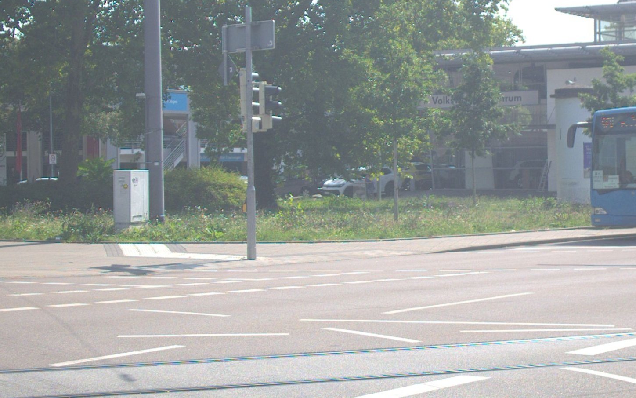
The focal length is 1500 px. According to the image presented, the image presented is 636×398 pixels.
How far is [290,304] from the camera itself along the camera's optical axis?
1627 centimetres

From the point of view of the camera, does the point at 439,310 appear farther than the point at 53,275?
No

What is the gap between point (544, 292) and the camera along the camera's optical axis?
1756cm

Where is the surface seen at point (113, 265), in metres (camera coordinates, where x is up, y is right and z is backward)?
(-1.08, -3.34, -24.60)

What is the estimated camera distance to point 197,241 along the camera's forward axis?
29569mm

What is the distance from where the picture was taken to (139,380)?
35.4ft

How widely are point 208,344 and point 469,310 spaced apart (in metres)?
3.53

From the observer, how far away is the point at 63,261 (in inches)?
996

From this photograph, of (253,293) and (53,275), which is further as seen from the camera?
(53,275)

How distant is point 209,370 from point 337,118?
44.2 meters

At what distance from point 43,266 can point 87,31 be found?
25677mm

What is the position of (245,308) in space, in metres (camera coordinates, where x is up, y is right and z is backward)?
(-1.15, -0.77, -16.03)

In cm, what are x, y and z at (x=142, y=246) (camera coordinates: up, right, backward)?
(-88, -331, -2841)

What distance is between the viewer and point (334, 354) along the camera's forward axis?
483 inches

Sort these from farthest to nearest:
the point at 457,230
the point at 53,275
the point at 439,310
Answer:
the point at 457,230 → the point at 53,275 → the point at 439,310

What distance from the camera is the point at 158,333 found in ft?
45.4

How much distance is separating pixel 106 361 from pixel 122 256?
14590 mm

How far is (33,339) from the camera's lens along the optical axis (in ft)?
43.3

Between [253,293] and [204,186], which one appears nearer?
[253,293]

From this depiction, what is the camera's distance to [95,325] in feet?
47.0

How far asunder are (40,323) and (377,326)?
3211 millimetres

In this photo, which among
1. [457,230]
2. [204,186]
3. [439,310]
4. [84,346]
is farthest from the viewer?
[204,186]

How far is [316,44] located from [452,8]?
621cm
